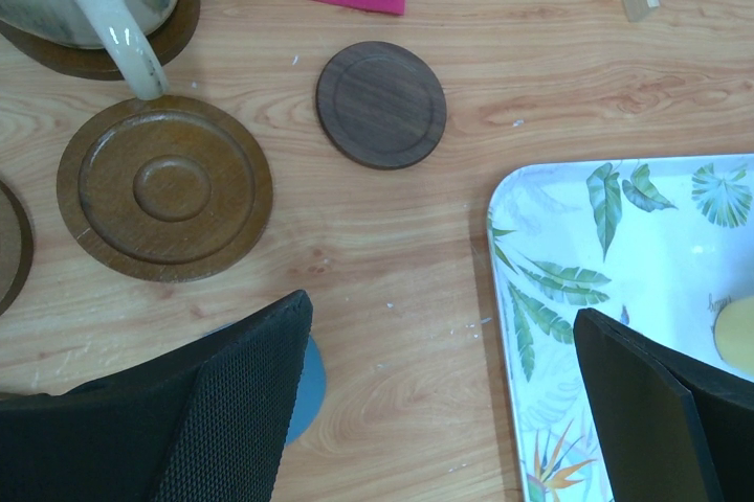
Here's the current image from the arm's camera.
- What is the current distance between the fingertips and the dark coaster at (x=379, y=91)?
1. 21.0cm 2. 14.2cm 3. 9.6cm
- 1
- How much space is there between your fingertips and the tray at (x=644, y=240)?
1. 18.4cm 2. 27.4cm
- 2
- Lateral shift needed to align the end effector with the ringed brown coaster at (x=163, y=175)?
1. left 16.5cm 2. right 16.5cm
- 1
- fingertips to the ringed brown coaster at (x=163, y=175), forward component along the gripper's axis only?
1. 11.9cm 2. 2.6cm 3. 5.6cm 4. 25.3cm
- 1
